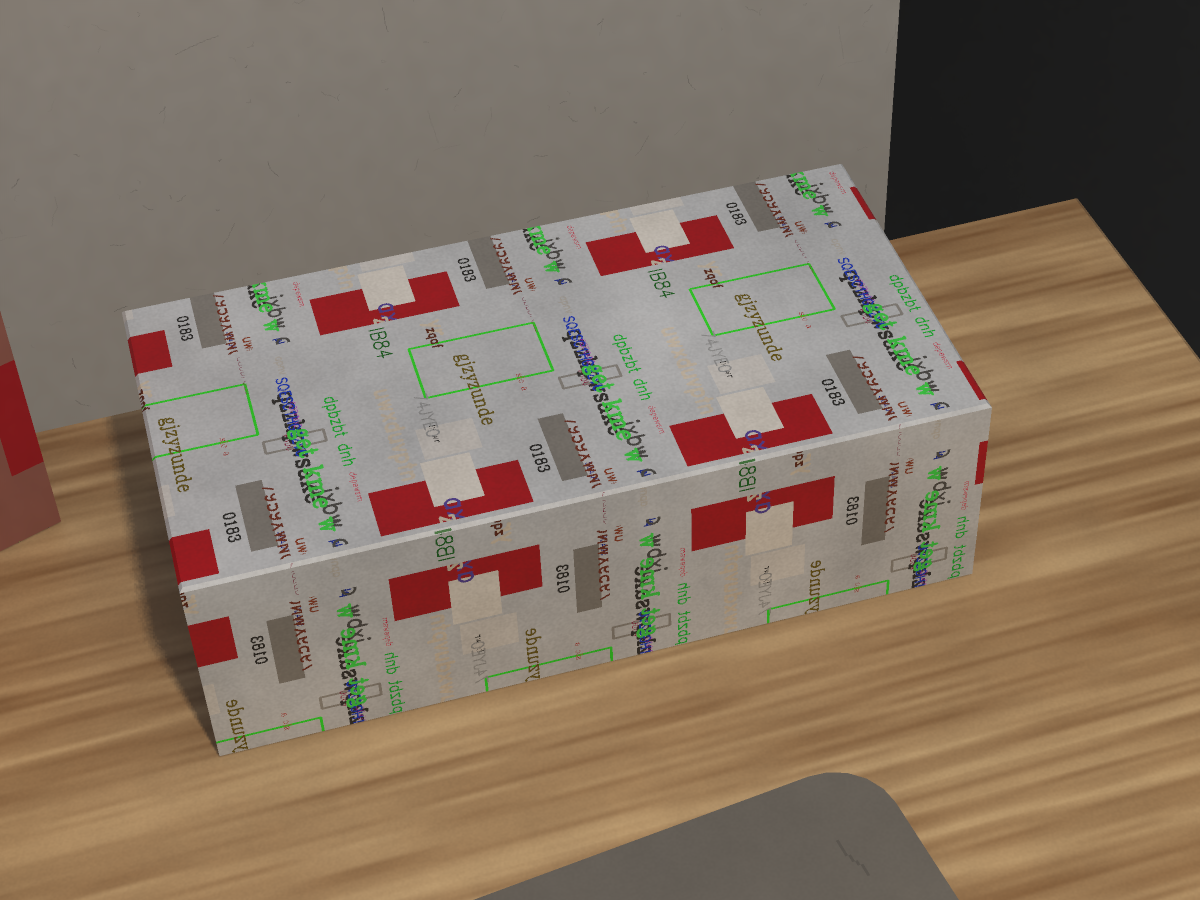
Query: Quick one: depth of the box located at x=551, y=451?
Result: About 494 millimetres.
Query: So which is further, the spot at pixel x=148, y=503 or the spot at pixel x=247, y=508?
Result: The spot at pixel x=148, y=503.
Query: Can you measure the spot at pixel x=148, y=503 to the box located at x=551, y=451?
Result: About 127 millimetres.
Query: For this image, determine the depth of the spot at pixel x=370, y=270.
Result: About 541 millimetres.
